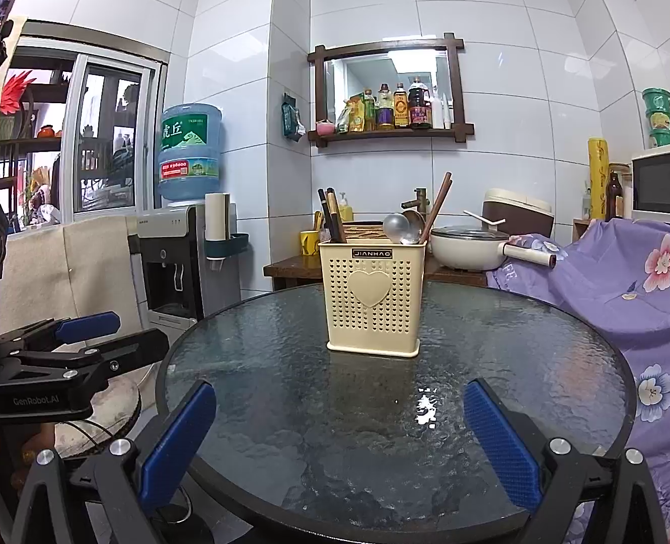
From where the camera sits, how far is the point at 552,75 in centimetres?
98.9

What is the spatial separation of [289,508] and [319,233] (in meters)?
1.289

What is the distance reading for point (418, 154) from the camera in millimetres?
1330

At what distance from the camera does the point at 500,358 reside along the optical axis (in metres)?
0.394

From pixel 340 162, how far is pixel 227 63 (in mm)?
747

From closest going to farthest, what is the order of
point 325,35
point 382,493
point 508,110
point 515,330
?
point 382,493, point 515,330, point 508,110, point 325,35

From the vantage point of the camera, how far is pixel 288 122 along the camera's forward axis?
1204 millimetres

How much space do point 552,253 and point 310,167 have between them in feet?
3.869

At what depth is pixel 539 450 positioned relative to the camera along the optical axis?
0.198ft

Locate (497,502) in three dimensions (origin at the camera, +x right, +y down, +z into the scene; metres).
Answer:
(0.124, 0.173, 0.163)

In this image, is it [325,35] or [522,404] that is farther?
[325,35]

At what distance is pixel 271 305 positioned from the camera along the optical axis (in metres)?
0.694

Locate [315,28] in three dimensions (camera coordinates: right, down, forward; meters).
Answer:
(-0.111, -1.374, 1.347)

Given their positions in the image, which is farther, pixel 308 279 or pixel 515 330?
pixel 308 279

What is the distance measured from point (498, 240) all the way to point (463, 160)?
550mm

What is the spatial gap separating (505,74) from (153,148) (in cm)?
166.2

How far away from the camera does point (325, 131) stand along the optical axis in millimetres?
1363

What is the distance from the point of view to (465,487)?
0.186m

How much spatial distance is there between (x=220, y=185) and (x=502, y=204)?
114.6 centimetres

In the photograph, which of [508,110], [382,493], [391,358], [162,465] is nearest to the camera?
[162,465]

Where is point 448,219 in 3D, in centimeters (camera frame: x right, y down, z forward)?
(51.4, -24.4, 134.0)

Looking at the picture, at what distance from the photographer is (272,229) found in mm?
1229

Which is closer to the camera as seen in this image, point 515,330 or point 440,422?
point 440,422
